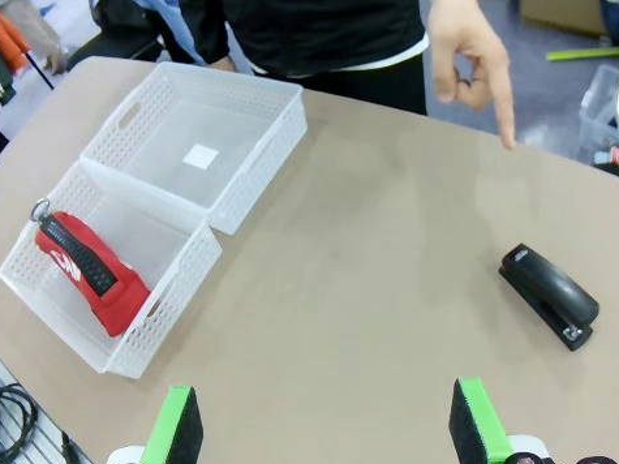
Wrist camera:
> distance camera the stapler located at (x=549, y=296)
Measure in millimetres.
408
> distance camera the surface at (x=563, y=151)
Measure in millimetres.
1606
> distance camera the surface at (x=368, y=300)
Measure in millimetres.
507
